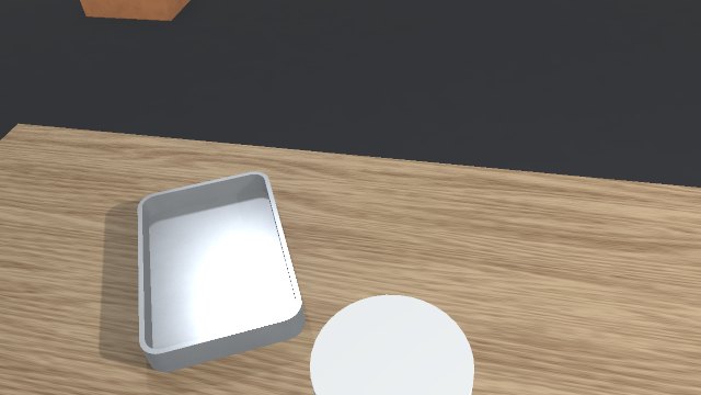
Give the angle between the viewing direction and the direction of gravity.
47 degrees

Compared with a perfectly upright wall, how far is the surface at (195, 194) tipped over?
0 degrees

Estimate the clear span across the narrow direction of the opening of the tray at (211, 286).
3 inches

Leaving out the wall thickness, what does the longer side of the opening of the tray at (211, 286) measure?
4 inches

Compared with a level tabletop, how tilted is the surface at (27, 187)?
0 degrees

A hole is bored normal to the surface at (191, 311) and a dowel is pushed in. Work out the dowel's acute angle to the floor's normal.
0 degrees

